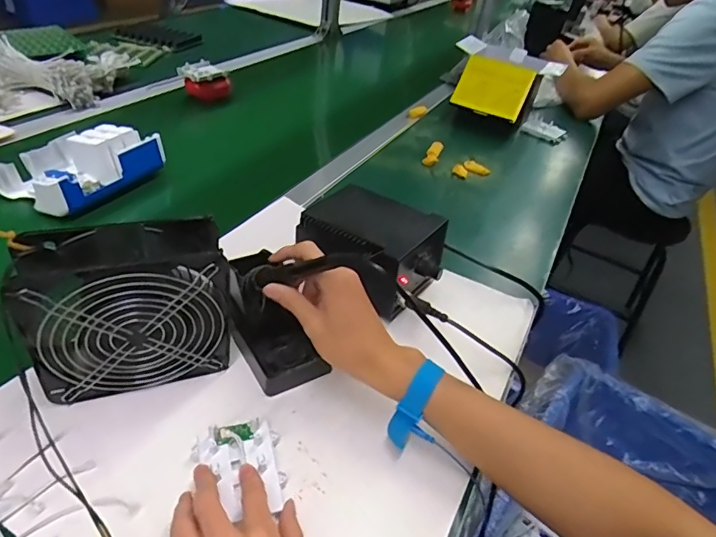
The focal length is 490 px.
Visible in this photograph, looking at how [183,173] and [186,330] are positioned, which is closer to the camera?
[186,330]

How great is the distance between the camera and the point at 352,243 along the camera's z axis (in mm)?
546

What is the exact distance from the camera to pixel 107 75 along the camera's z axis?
899 mm

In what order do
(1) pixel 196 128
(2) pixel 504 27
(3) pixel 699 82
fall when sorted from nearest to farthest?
(3) pixel 699 82, (2) pixel 504 27, (1) pixel 196 128

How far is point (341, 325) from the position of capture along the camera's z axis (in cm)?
42.1

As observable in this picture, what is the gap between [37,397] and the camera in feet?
1.36

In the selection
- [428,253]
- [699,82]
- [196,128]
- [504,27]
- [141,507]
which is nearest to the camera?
[141,507]

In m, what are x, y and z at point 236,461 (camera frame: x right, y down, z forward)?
(-0.098, 0.156, 0.398)

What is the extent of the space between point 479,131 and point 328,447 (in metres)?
0.79

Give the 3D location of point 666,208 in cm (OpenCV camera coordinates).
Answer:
(76.1, -14.9, 121.8)

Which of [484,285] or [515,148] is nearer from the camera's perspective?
[484,285]

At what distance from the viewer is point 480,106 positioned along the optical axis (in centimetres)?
102.6

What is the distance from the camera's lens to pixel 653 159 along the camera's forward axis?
3.821ft

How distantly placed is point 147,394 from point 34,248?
0.17m

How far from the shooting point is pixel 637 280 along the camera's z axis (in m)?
1.65

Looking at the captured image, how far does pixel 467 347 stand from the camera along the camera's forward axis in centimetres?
52.3

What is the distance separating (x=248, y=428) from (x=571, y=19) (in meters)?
1.51

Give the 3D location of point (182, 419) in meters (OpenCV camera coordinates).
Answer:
(-0.157, 0.135, 0.440)

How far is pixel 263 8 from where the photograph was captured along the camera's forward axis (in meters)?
1.45

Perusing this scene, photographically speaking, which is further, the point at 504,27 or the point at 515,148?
the point at 504,27

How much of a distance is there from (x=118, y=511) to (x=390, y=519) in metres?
0.20

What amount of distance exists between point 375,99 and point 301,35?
0.61 m

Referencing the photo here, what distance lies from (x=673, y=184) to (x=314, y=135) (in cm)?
106.5
